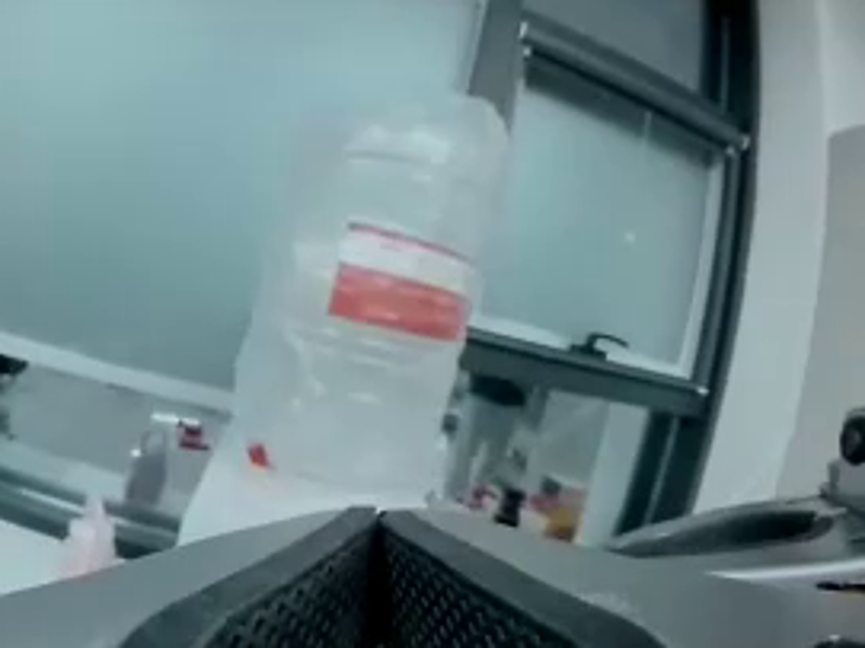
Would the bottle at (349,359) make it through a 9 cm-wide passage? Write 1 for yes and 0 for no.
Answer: 0
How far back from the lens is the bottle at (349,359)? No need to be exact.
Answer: about 49 cm
